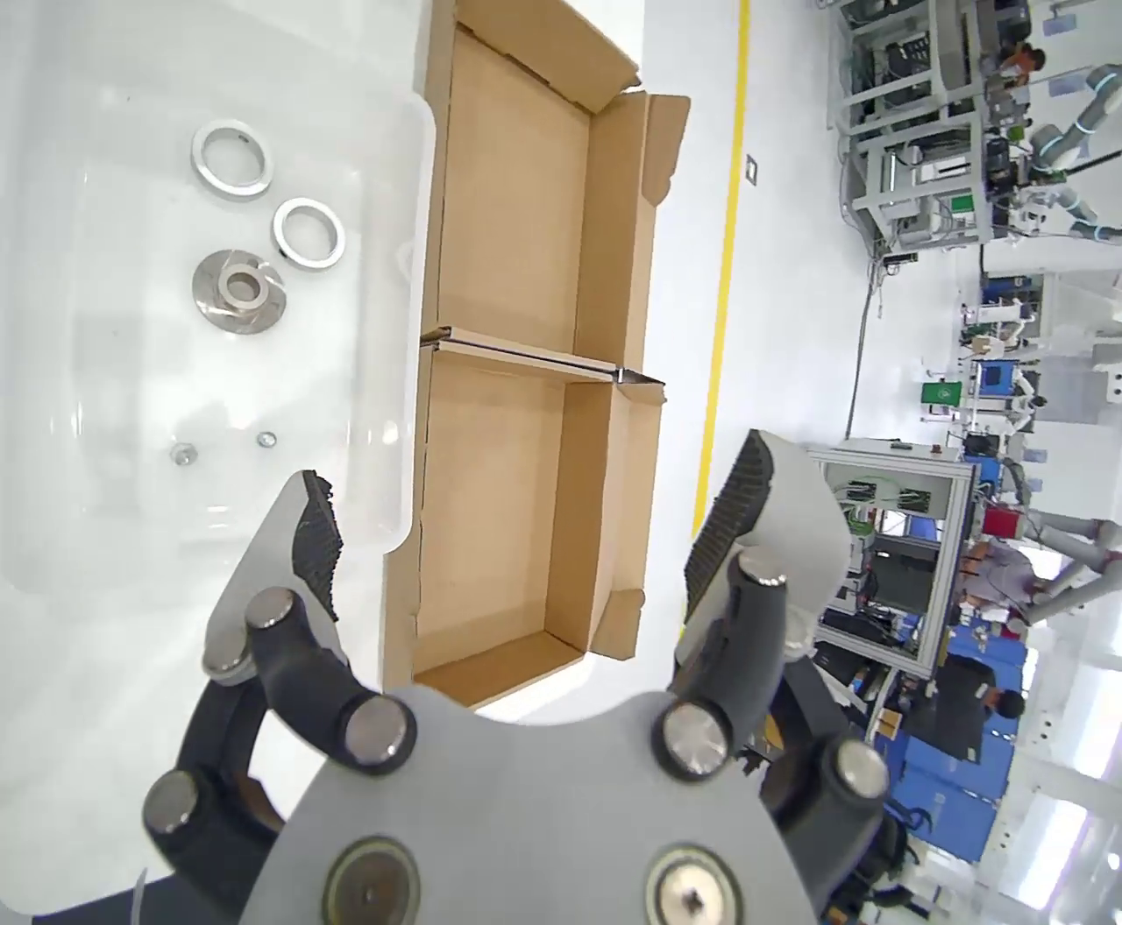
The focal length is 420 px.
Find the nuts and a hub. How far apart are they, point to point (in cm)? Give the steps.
Nuts: at (182, 453), depth ≈ 28.4 cm
Hub: at (238, 291), depth ≈ 28.2 cm
Difference across the image ≈ 11.7 cm
Depth difference = 28.4 - 28.2 = 0.2 cm
Distance = sqrt(difference across the image^2 + depth difference^2) = sqrt(11.7^2 + 0.2^2) = 11.7 cm
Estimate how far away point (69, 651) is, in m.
0.256
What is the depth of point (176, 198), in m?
0.263
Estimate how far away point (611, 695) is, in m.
1.801
